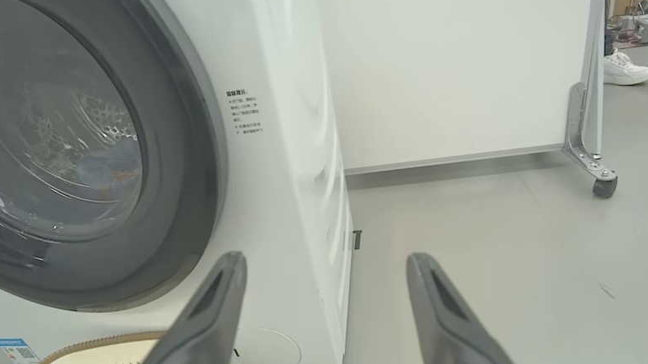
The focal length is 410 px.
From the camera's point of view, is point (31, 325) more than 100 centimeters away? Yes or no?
no

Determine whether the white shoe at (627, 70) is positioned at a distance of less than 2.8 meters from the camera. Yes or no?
yes

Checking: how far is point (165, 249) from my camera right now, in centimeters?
The depth is 46.9 centimeters.

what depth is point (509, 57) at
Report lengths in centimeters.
104.1 centimeters.

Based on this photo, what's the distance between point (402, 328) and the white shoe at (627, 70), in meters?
I get 1.589 meters.

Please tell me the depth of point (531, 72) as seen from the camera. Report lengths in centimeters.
I'd estimate 105.2 centimeters.

